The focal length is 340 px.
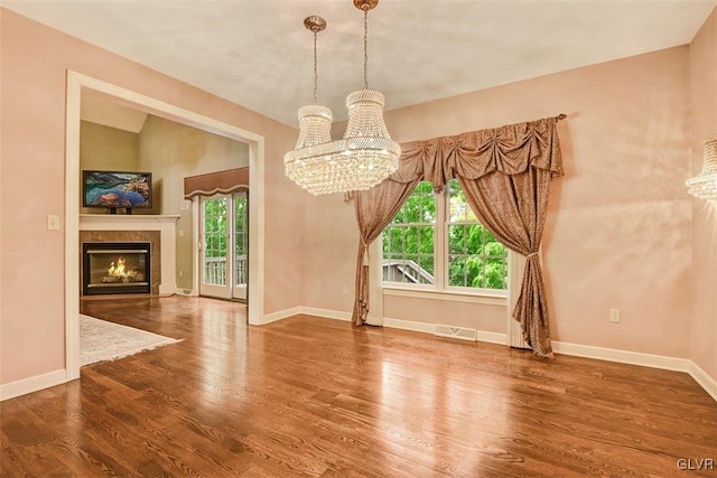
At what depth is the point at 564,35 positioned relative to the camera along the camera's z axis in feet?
9.05

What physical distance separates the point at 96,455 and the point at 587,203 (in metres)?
4.15

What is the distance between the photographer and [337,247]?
4.78m

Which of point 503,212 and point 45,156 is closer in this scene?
point 45,156

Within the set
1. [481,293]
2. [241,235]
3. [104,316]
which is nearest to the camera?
[481,293]

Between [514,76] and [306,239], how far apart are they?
3.35 m

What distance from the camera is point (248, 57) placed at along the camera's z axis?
3082 mm

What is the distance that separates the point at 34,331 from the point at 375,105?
3.05 m

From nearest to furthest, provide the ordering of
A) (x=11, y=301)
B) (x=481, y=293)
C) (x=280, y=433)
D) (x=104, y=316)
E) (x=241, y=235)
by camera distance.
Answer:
(x=280, y=433) → (x=11, y=301) → (x=481, y=293) → (x=104, y=316) → (x=241, y=235)

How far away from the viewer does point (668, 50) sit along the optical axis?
2926 mm

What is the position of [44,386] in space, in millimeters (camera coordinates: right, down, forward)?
(-2389, 1124, 2555)

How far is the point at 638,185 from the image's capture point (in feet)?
9.98

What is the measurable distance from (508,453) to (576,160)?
2.77 metres

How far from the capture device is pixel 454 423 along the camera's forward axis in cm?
208

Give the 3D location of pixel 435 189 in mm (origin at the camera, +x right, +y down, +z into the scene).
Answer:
(897, -576, 3930)

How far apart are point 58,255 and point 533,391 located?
12.5ft

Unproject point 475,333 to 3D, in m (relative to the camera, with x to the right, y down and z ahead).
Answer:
(1.31, 1.06, 3.77)

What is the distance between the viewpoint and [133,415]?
84.8 inches

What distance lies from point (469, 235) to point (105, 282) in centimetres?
699

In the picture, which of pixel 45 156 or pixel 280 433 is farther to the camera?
pixel 45 156

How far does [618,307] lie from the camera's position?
3125 millimetres

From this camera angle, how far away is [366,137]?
7.35 ft
